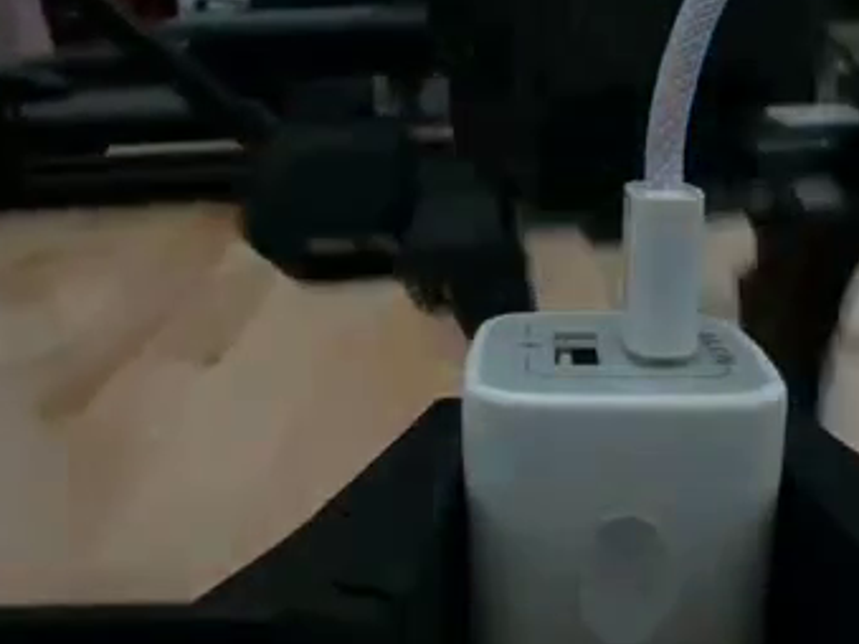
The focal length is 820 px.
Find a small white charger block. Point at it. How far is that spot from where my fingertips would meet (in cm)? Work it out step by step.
Where the fingertips would meet: at (602, 431), depth ≈ 10.9 cm
Small white charger block: at (624, 450), depth ≈ 7.7 cm
Forward = object depth − fingertip depth = 7.7 − 10.9 = -3.2 cm
Right of the fingertips ≈ -0.1 cm
Down from the fingertips ≈ -0.4 cm
Distance = √(forward² + right² + down²) = √((-3.2)² + (-0.1)² + (-0.4)²) = 3.2 cm
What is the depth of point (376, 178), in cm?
17.2
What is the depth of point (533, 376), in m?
0.081
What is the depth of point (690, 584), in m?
0.078
